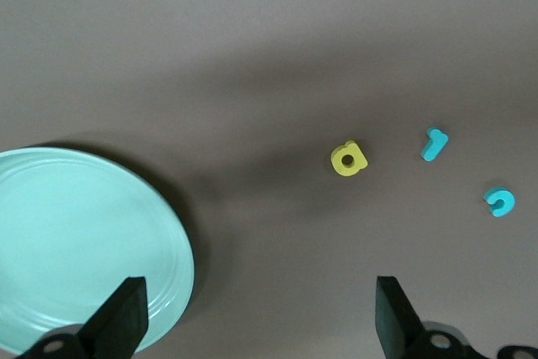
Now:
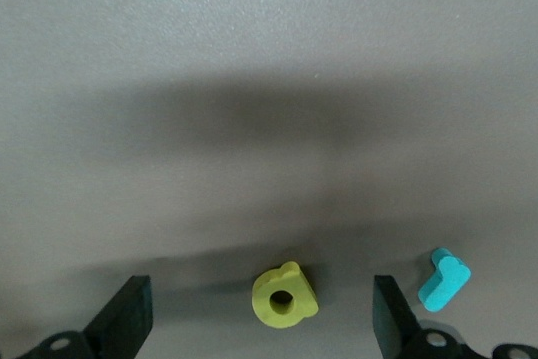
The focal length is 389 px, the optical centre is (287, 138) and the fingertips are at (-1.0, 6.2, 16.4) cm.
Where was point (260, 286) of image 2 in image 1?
[335, 153]
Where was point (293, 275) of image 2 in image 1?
[353, 145]
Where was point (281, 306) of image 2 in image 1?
[348, 163]
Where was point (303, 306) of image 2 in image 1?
[359, 162]
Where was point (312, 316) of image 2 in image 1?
[364, 168]
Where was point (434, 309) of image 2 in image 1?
[430, 159]
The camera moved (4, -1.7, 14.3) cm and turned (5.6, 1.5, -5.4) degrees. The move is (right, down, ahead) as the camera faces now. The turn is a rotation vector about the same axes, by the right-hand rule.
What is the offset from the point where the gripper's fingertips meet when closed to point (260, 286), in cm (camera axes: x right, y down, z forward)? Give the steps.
Match in image 1: (335, 153)
Lens distortion: small
Without the rotation = (335, 153) rotated by (-5.6, -1.5, 5.4) degrees = (322, 195)
Shift in y = 195 − 286 = -91 px
Pixels from centre = 195 − 138 = 57 px
Depth = (focal length × move down − pixels from centre × move ahead) / shift = (389 × (-1.7) − 57 × 14.3) / (-91) = (-661.3 − 815.1) / (-91) = -1476.4 / (-91) = 16.2 cm
Right of the camera = (x − centre x) × depth / focal length = (260 − 287) × 16.2 / 389 = -1.1 cm
Down from the camera = (y − centre y) × depth / focal length = (286 − 138) × 16.2 / 389 = 6.2 cm
Offset = (right, down, depth) − fingertips = (-1.1, 6.2, 16.2) − (-1.0, 6.2, 16.4) = (-0.1, 0.0, -0.2) cm
Would closing now pinch that exact spot? yes
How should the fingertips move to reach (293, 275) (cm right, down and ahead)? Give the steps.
Match in image 1: (353, 145)
Lens distortion: small
Without the rotation = (353, 145) rotated by (-5.6, -1.5, 5.4) degrees = (340, 189)
Shift in y = 189 − 275 = -86 px
Pixels from centre = 189 − 138 = 51 px
Depth = (focal length × move down − pixels from centre × move ahead) / shift = (389 × (-1.7) − 51 × 14.3) / (-86) = (-661.3 − 729.3) / (-86) = -1390.6 / (-86) = 16.2 cm
Right of the camera = (x − centre x) × depth / focal length = (293 − 287) × 16.2 / 389 = 0.2 cm
Down from the camera = (y − centre y) × depth / focal length = (275 − 138) × 16.2 / 389 = 5.7 cm
Offset = (right, down, depth) − fingertips = (0.2, 5.7, 16.2) − (-1.0, 6.2, 16.4) = (1.2, -0.5, -0.2) cm
Would closing now pinch that exact spot? yes
